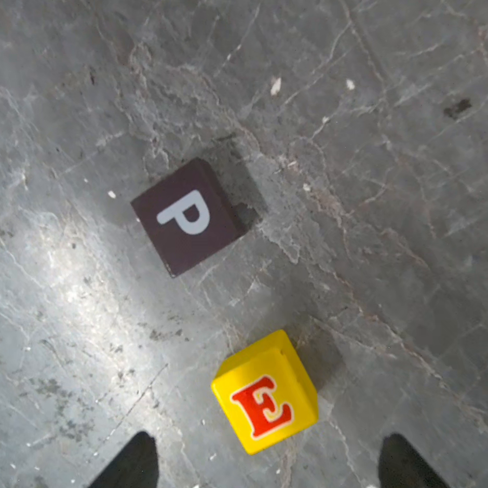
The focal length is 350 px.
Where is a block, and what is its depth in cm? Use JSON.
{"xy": [185, 213], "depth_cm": 12.1}
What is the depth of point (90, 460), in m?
0.153
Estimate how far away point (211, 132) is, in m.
0.132
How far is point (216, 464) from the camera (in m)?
0.147
